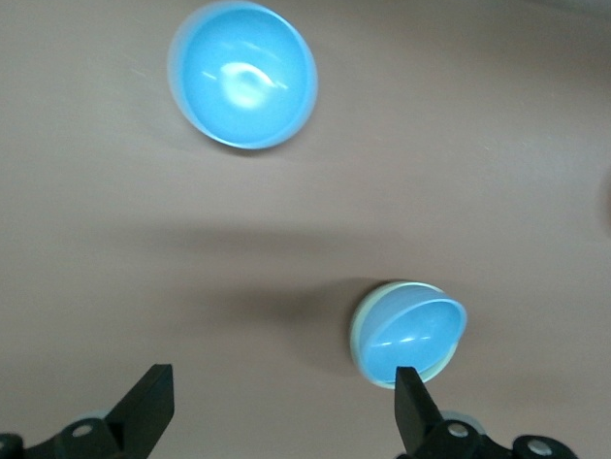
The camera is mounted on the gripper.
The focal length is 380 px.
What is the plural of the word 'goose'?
Geese

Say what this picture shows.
Blue bowls sit on a plain greyish surface, with one nested in a pale greenish bowl near your black gripper fingers.

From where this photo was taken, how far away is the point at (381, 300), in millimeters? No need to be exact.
443 millimeters from the camera.

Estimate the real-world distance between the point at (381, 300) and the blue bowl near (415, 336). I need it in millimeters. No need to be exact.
Best guess: 71 millimeters.

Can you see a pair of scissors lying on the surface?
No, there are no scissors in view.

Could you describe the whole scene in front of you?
You are looking down at a smooth, greyish-beige surface with soft shadows across it. A blue bowl sits by itself towards the top, and another blue bowl rests inside a pale greenish one lower down on the right. Your two black gripper fingers reach in from the bottom edge.

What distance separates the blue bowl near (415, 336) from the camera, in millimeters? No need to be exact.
Approximately 464 millimeters.

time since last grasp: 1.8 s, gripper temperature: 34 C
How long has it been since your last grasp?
It has been 1.8 s since my last grasp.

